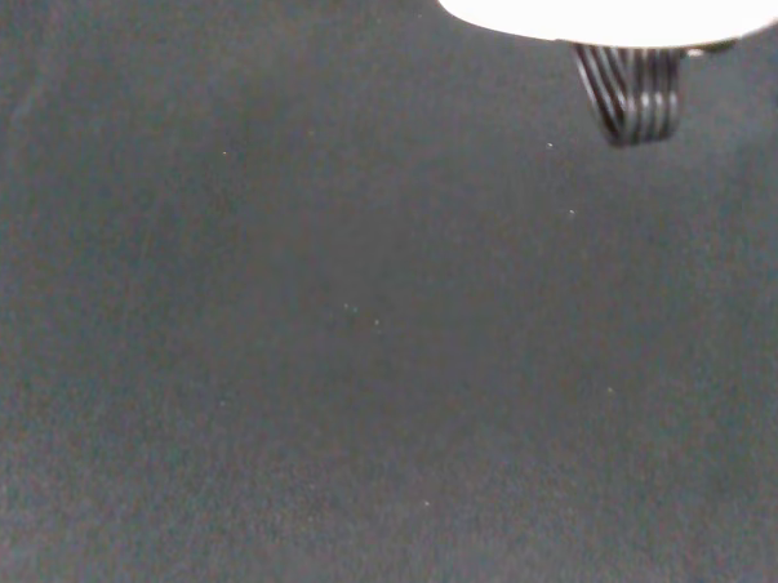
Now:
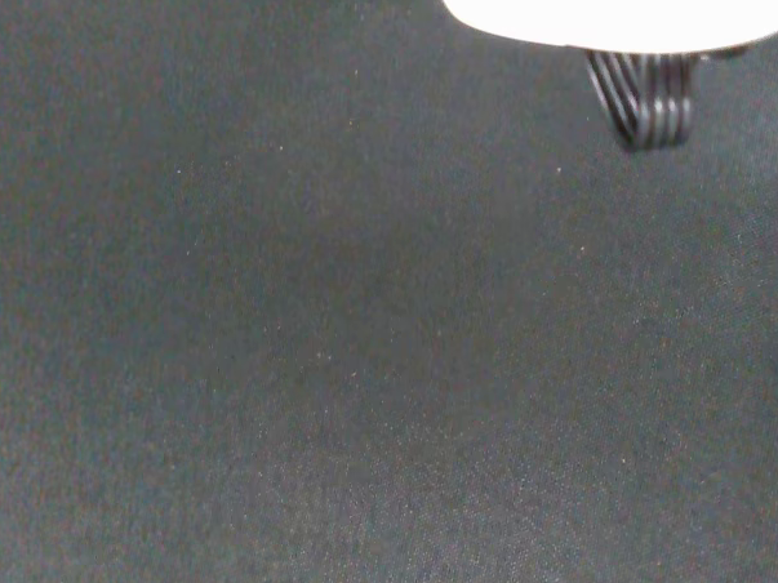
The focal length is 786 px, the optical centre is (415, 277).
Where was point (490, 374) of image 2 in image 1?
[494, 312]
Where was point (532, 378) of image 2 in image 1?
[530, 314]
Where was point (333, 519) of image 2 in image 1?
[359, 437]
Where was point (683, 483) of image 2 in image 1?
[662, 401]
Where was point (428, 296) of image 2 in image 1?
[439, 246]
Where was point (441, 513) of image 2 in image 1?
[453, 431]
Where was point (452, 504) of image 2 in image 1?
[462, 423]
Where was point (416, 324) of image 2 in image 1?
[428, 270]
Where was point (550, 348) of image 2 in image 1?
[545, 289]
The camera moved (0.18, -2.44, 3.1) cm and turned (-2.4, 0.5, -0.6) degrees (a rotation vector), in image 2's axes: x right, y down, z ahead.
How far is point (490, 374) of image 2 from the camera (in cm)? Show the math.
Match in image 1: (494, 312)
Lens distortion: small
With the camera's turn undone = (494, 312) rotated by (2.4, -0.5, 0.6) degrees = (487, 280)
Shift in y = 280 − 374 = -94 px
Pixels from centre = 280 − 277 = 3 px
Depth = (focal length × move down − pixels from centre × move ahead) / shift = (786 × (-2.44) − 3 × 3.1) / (-94) = (-1917.84 − 9.3) / (-94) = -1927.14 / (-94) = 20.5 cm
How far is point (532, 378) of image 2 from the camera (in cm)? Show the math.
Match in image 1: (530, 314)
Lens distortion: small
With the camera's turn undone = (530, 314) rotated by (2.4, -0.5, 0.6) degrees = (523, 282)
Shift in y = 282 − 378 = -96 px
Pixels from centre = 282 − 277 = 5 px
Depth = (focal length × move down − pixels from centre × move ahead) / shift = (786 × (-2.44) − 5 × 3.1) / (-96) = (-1917.84 − 15.5) / (-96) = -1933.34 / (-96) = 20.1 cm
